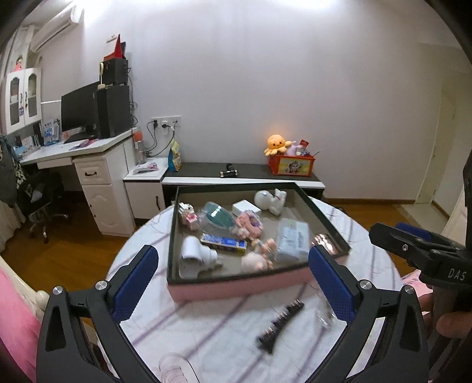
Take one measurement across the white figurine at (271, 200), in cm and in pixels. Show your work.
Physical size ≈ 6.7 cm
Endpoints: (255, 195), (284, 204)
Apparent size = √((284 - 255)² + (204 - 195)²) = 30 px
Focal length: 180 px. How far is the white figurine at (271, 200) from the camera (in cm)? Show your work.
Depth = focal length · physical size / apparent size = 180 · 6.7 / 30 = 40.2 cm
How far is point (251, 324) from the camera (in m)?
0.193
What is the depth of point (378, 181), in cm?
164.2
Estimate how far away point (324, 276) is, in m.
0.083
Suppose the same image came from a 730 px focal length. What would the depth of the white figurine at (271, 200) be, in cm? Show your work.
Depth = focal length · physical size / apparent size = 730 · 6.7 / 30 = 163.0 cm
